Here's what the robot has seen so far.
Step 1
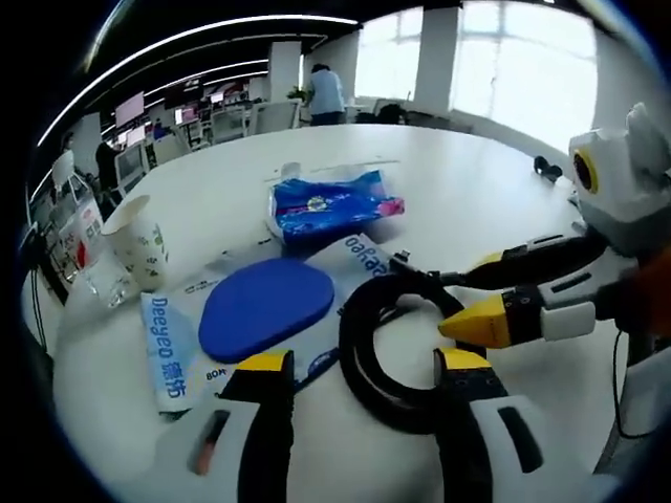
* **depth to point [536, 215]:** 32.9 cm.
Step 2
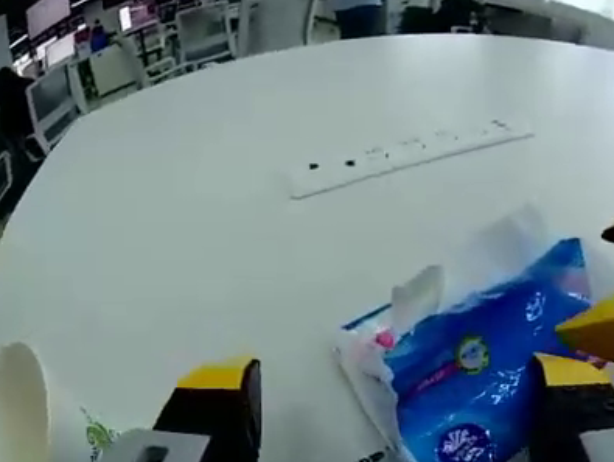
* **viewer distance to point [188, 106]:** 50.5 cm.
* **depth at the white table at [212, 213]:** 27.6 cm.
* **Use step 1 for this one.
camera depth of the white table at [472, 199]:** 33.6 cm.
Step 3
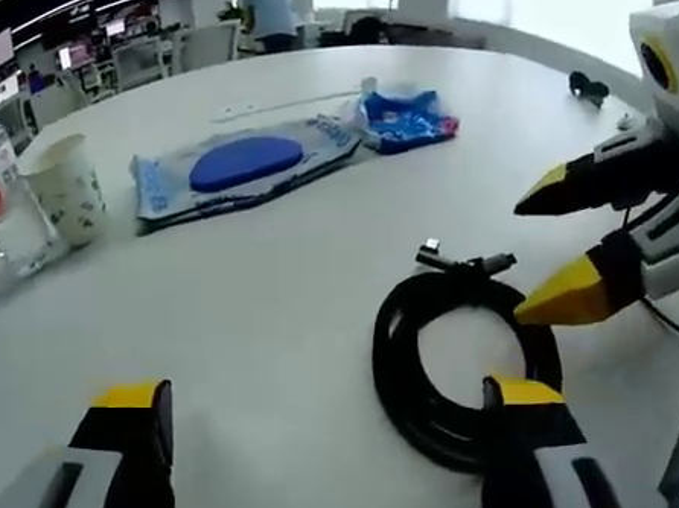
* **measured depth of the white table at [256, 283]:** 18.8 cm.
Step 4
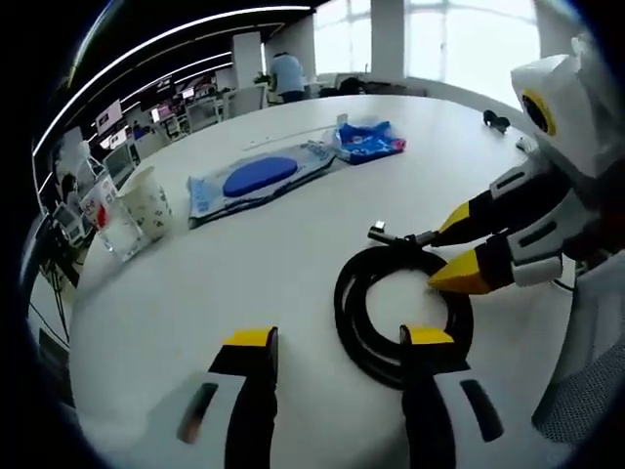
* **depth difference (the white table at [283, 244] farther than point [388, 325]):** 5.7 cm.
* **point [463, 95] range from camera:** 154.2 cm.
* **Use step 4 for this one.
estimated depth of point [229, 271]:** 16.7 cm.
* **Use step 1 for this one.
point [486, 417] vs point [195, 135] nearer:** Point [486, 417].
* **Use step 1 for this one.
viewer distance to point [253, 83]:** 384.9 cm.
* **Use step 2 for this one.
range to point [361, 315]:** 18.4 cm.
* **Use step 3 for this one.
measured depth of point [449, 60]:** 85.6 cm.
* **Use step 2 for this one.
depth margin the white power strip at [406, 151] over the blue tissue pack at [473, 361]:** 18.1 cm.
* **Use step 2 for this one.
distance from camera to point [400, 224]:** 23.3 cm.
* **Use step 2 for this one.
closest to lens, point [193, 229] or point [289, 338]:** Point [289, 338].
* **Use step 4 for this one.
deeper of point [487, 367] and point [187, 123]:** Point [187, 123].
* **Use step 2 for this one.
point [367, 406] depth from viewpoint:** 14.0 cm.
